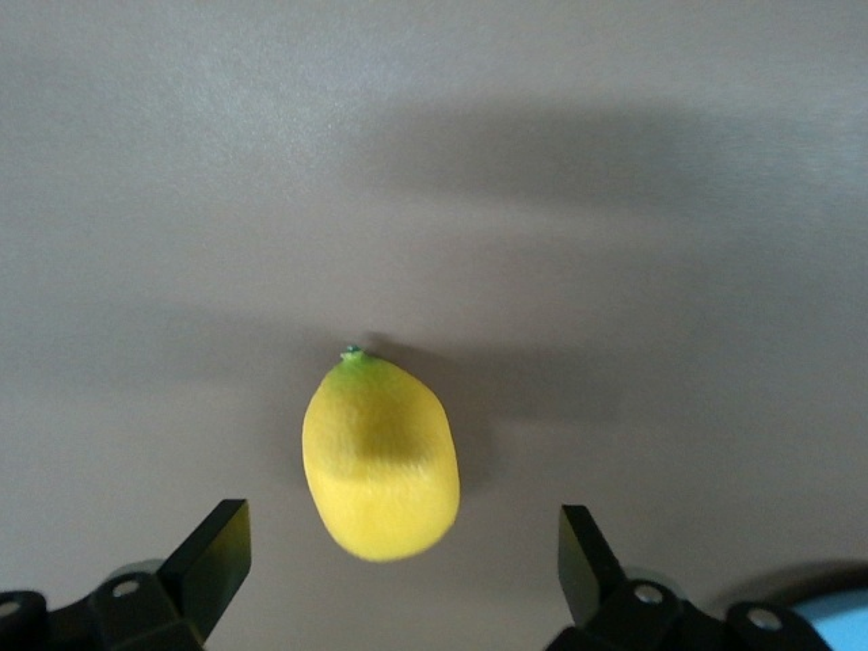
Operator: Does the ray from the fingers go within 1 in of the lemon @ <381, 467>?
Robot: Yes
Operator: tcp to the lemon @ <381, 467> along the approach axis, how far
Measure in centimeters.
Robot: 3.2 cm
